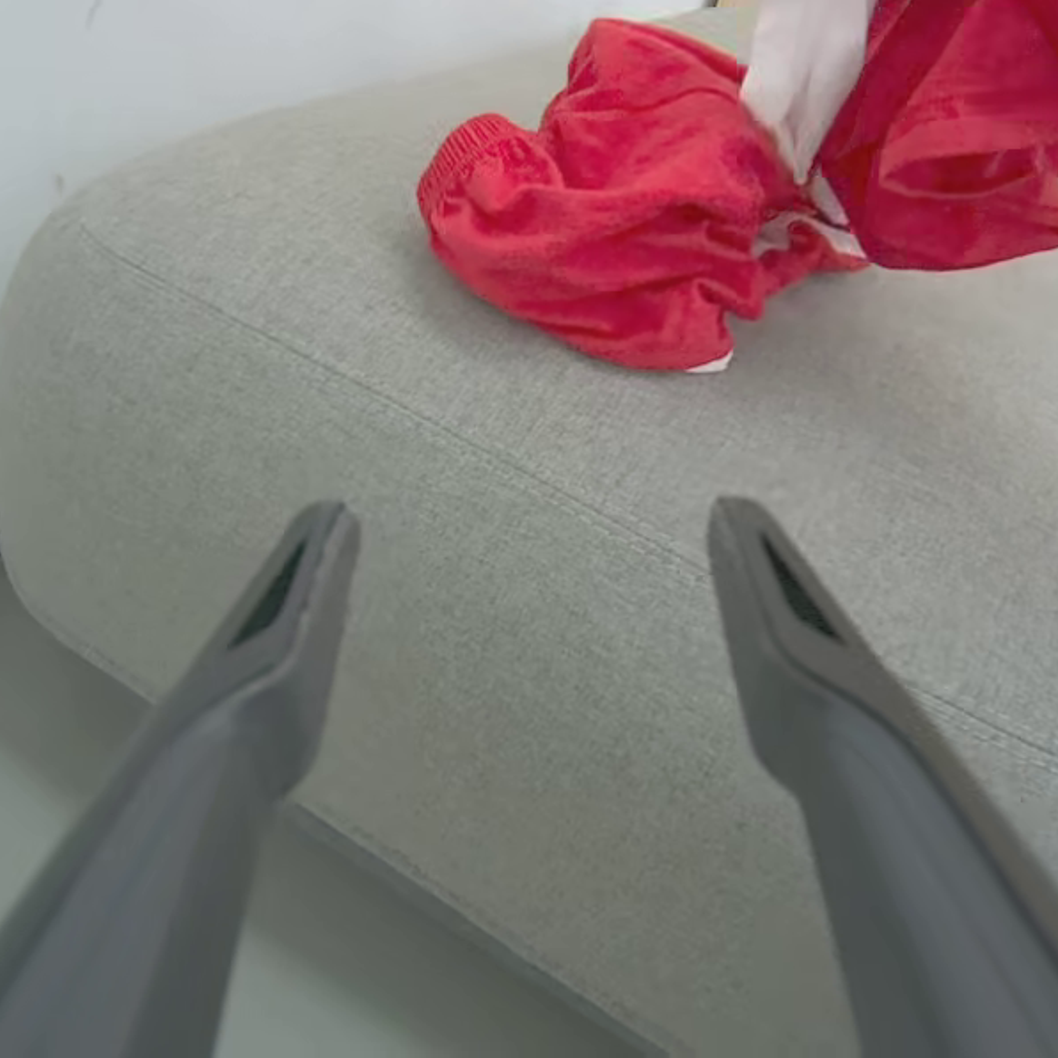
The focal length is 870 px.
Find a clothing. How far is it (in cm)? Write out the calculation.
Position in the image: (652, 190)
Opposite edges: (494, 305), (757, 124)
Size in the image = √((757 - 494)² + (305 - 124)²) = 319 px
Physical size ≈ 11.6 cm
Distance = focal length × physical size / size in the image = 870 × 11.6 / 319 = 31.6 cm
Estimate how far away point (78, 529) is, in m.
0.395
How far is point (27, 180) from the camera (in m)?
0.503
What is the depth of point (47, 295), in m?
0.371
